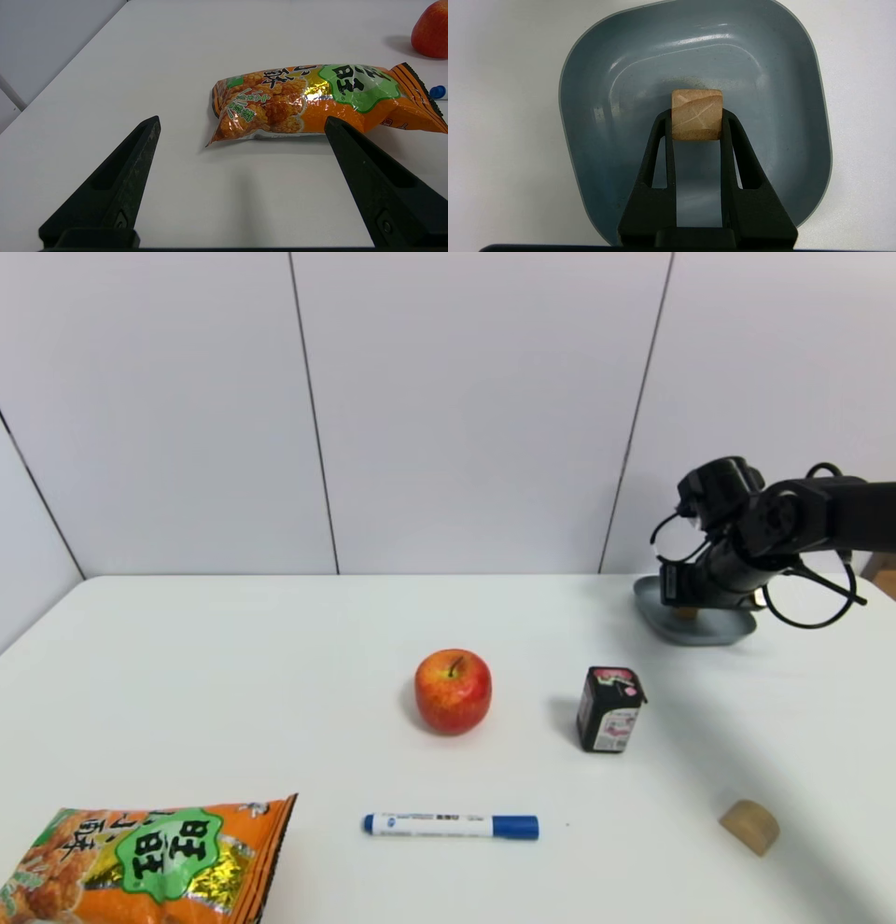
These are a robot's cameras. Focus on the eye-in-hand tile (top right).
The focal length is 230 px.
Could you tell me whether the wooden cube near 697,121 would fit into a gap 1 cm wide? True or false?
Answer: False.
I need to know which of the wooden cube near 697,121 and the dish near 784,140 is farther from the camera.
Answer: The dish.
